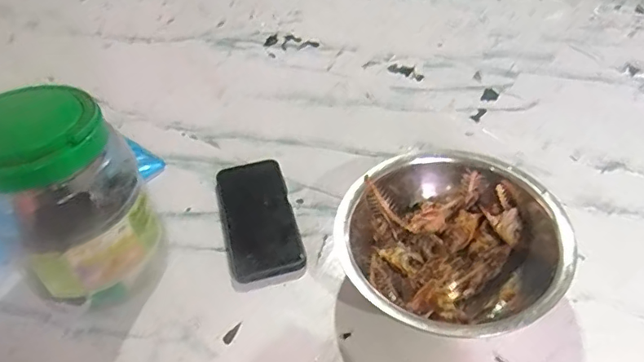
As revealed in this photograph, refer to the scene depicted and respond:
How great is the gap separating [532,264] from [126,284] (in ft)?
1.362

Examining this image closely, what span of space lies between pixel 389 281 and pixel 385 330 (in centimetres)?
4.6

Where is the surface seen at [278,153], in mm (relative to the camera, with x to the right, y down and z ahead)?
(-57, -36, 683)

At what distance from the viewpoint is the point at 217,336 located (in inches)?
19.70

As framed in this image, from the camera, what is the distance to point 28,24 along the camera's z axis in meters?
1.005

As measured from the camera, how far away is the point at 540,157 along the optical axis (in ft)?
2.135

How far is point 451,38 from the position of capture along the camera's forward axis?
0.849m

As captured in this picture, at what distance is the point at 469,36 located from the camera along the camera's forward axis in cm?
85.5

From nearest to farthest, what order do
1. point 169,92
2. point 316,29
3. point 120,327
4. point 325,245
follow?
point 120,327 < point 325,245 < point 169,92 < point 316,29

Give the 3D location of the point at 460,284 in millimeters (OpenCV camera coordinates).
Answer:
(135, 100, 501)

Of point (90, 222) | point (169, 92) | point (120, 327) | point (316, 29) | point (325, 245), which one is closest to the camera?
point (90, 222)

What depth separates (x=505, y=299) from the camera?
0.511 meters

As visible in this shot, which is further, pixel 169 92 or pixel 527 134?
pixel 169 92

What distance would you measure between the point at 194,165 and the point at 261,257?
0.617ft

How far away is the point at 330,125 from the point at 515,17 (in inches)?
16.66

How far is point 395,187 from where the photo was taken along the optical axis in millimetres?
559

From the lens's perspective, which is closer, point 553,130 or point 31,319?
point 31,319

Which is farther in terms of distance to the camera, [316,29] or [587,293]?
[316,29]

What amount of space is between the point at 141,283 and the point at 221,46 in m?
0.477

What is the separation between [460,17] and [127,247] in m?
0.683

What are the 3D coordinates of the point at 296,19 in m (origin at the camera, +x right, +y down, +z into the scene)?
(-0.045, -0.284, 0.913)

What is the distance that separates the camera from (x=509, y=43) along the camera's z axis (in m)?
0.839

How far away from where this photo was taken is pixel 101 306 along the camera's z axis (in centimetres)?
52.5
